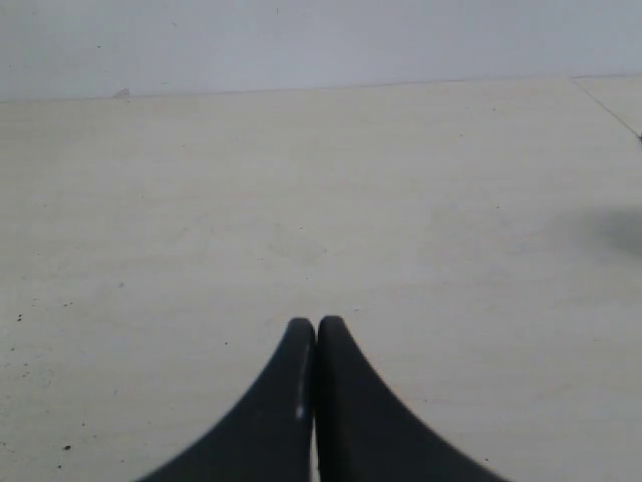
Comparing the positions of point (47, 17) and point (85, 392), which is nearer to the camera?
point (85, 392)

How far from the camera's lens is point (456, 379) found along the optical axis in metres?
0.293

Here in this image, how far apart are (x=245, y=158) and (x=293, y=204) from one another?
10.5 cm

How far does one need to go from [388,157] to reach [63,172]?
0.332m

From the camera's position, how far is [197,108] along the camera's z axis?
0.626 m

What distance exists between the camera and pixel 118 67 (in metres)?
0.642

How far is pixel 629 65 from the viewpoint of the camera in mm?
662

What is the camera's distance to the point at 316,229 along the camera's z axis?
41.6 centimetres

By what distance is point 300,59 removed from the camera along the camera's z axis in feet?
2.105

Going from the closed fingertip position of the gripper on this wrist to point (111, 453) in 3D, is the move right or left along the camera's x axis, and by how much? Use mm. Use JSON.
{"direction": "left", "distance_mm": 108}

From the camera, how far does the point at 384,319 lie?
33.3 cm

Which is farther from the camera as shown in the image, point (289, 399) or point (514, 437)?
point (514, 437)

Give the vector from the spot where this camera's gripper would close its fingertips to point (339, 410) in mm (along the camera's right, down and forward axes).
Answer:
(4, -2, -42)

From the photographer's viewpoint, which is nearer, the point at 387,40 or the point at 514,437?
the point at 514,437

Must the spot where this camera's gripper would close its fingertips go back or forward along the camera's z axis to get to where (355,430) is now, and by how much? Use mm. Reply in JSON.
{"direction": "back", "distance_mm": 48}

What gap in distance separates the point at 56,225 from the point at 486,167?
1.308 feet

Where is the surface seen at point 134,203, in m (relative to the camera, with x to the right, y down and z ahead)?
(-0.170, -0.016, 0.456)

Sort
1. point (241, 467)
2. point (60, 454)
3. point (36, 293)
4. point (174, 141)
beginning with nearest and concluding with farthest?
point (241, 467), point (60, 454), point (36, 293), point (174, 141)

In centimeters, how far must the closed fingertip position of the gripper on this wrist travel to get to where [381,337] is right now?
20.9

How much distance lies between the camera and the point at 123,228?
425mm

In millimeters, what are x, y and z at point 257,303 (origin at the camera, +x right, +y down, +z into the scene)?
(-44, 58, 348)

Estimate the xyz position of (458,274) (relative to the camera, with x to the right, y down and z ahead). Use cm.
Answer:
(10.3, 4.0, 36.5)

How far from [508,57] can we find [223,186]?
0.420m

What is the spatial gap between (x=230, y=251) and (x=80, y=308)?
113 millimetres

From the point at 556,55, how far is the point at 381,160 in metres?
0.322

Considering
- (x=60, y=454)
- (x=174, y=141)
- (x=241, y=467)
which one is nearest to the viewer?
(x=241, y=467)

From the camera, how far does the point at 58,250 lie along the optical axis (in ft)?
1.321
